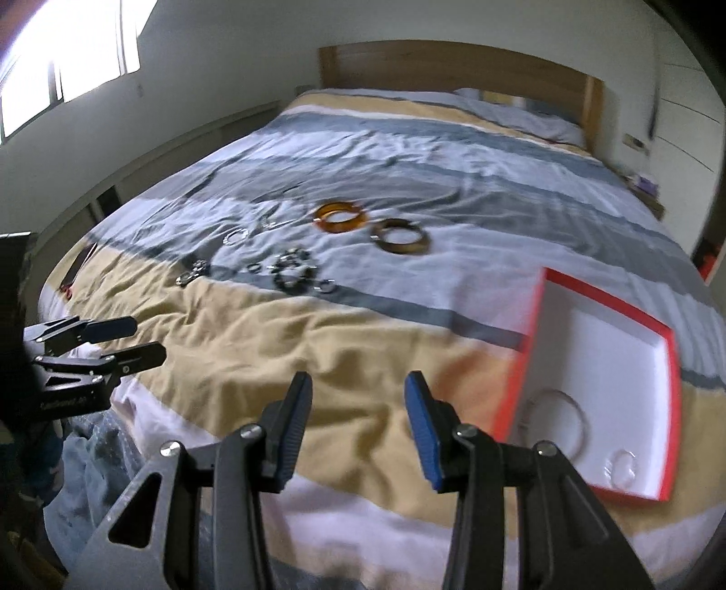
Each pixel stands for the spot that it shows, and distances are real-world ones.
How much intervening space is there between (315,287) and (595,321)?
1.090 ft

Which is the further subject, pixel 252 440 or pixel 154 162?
pixel 154 162

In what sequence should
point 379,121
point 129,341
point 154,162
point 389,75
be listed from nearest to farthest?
1. point 129,341
2. point 379,121
3. point 154,162
4. point 389,75

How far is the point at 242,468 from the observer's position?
5.8 cm

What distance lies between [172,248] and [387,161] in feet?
1.612

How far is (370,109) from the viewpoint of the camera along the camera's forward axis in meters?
1.146

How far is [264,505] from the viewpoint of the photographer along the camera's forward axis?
0.496ft

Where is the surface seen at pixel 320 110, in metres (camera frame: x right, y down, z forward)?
(-0.196, -0.990, 1.152)

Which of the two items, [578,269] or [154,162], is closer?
[578,269]

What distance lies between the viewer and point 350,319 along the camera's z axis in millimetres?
270

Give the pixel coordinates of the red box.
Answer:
(672, 372)

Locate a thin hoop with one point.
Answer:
[556,418]

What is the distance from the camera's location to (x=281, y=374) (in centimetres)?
21.6

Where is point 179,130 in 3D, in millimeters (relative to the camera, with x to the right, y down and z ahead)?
(-1043, -1011, 1120)

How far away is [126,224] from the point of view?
0.506 m

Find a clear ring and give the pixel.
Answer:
(622, 468)

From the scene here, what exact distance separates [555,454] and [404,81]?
1.924 metres

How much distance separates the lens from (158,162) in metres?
1.092

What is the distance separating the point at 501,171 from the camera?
55.9cm

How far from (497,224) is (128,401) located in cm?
53.4
